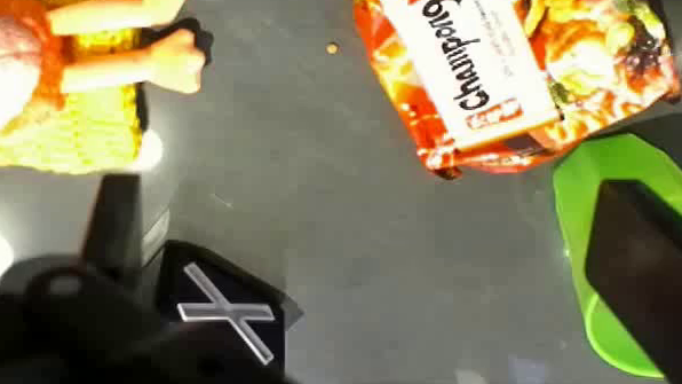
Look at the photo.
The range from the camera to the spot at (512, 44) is forty-three centimetres.
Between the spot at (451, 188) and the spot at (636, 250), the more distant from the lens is the spot at (451, 188).
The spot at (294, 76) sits forty-seven centimetres from the camera.
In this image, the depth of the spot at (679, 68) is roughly forty-eight centimetres.
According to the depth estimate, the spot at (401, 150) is fifty centimetres from the camera.
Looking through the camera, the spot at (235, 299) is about fifty-three centimetres away.
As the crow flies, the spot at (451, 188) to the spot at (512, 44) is twelve centimetres.
